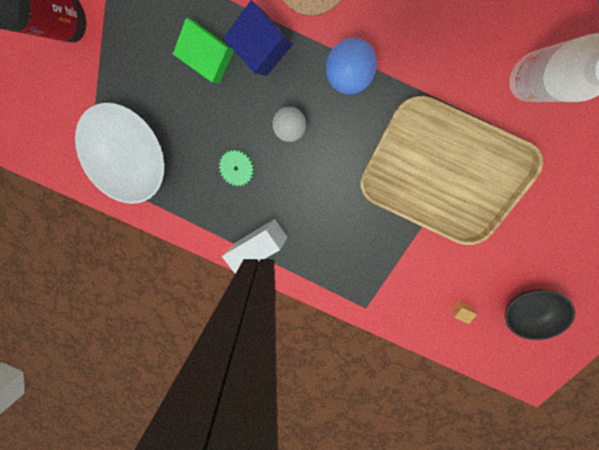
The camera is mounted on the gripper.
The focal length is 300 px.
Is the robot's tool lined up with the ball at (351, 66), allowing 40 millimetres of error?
No.
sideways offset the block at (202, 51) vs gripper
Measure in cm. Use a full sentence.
In the left-right direction, the block at (202, 51) is displaced from the claw by 11.1 centimetres left.
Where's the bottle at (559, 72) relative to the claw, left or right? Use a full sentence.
From the hand's current position, the bottle at (559, 72) is to the right.
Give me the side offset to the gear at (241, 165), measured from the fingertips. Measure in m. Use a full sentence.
I need to move sideways to line up with the gear at (241, 165), and the move is 0.074 metres left.
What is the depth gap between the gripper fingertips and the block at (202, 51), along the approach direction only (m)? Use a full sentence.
The fingertips would draw level with the block at (202, 51) after a forward move of 0.338 metres.
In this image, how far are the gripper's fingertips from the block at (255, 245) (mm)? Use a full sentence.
The block at (255, 245) is located 331 millimetres from the end effector's fingertips.
